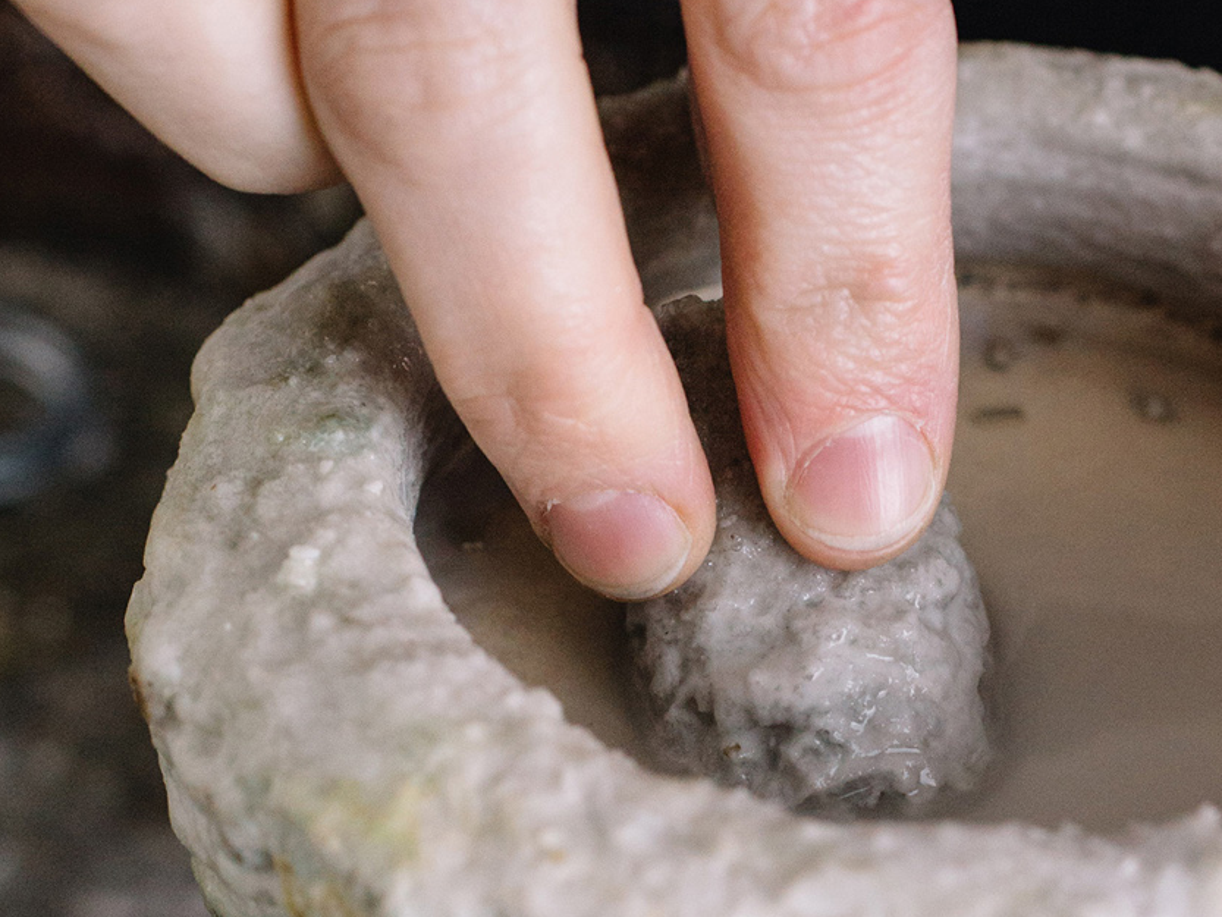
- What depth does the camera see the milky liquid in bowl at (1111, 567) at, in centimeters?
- 29.5 cm.
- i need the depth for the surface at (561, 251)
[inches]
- 9.3 in.
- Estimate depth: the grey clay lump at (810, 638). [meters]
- 0.259 m.
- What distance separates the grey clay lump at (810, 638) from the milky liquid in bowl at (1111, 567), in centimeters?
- 4.6 cm.
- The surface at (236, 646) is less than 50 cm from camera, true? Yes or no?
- Yes.
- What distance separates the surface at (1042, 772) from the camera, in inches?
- 10.7 in.
